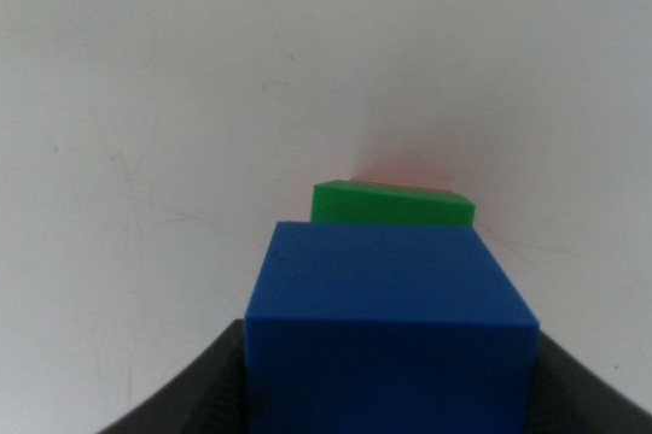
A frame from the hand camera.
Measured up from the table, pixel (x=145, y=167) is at 0.0 centimetres.
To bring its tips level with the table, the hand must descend 14.2 centimetres.
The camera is 25.8 centimetres above the table.
